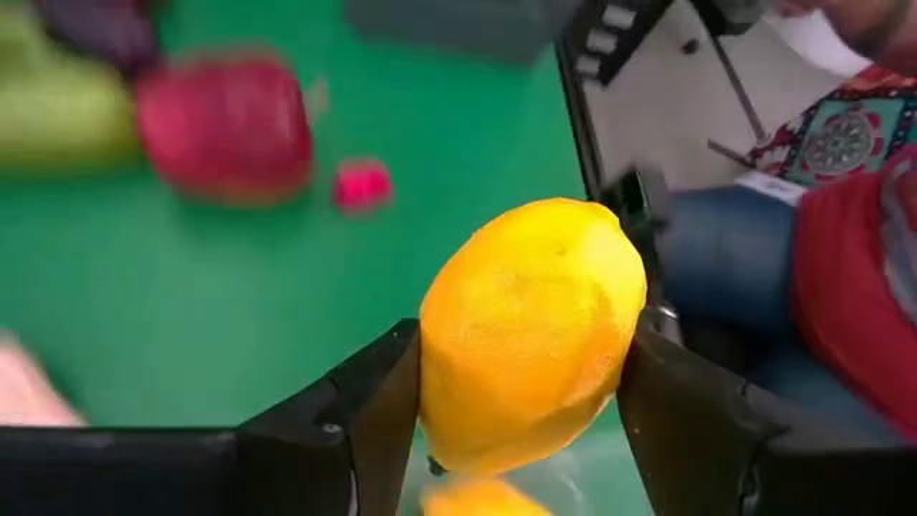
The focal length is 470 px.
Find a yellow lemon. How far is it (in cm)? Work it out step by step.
Pixel: (536, 298)
Edge pixels: (421, 337), (632, 337)
Span in pixels = 632 - 421 = 211 px
Actual span ≈ 4.4 cm
Depth = focal length · actual span / span in pixels = 470 · 4.4 / 211 = 9.8 cm
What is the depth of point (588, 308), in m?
0.092
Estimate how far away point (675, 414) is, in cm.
6.9
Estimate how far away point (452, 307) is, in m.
0.098
